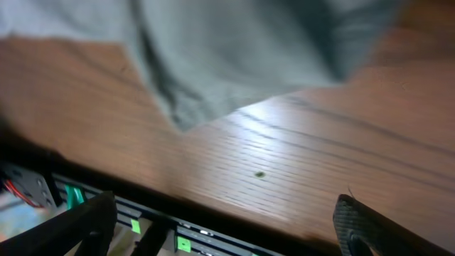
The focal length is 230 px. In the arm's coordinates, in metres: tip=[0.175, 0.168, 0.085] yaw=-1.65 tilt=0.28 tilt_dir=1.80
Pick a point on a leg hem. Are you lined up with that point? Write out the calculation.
Leg hem: pixel (234, 49)
Going straight down, the gripper lands at: (260, 111)
Gap right in the image ≈ -0.021 m
Gap up in the image ≈ 0.046 m
Image right, in the arm's axes = (cos(yaw), sin(yaw)) = (cos(-1.65), sin(-1.65)) = (-0.079, -0.997)
Image up, in the arm's axes = (-sin(yaw), cos(yaw)) = (0.997, -0.079)
Move = gap right · image right + gap up · image up = -0.021 · (-0.079, -0.997) + 0.046 · (0.997, -0.079) = (0.048, 0.017) m
Goal = tip + move = (0.175, 0.168) + (0.048, 0.017) = (0.223, 0.185) m
Length of the move = √(0.048² + 0.017²) = 0.051 m
Lined up (within 0.02 m)? 0.051 ≥ 0.02, so no
